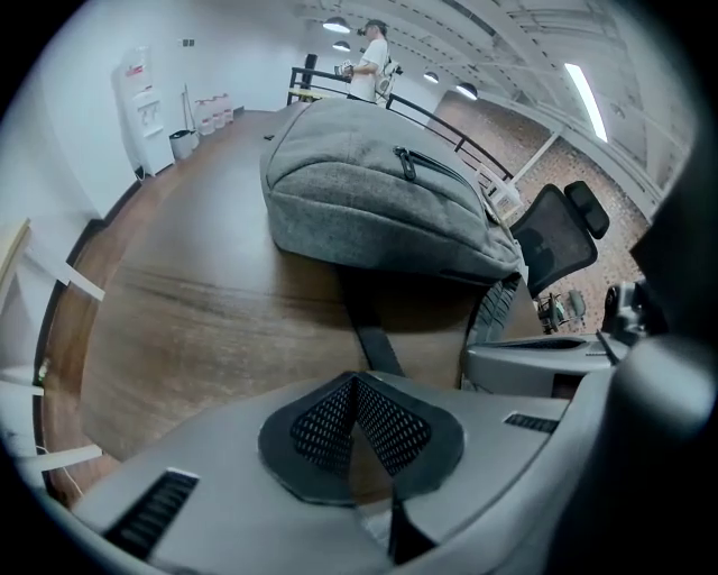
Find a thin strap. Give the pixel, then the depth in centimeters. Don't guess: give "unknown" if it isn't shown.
<374, 336>, 15.5 cm

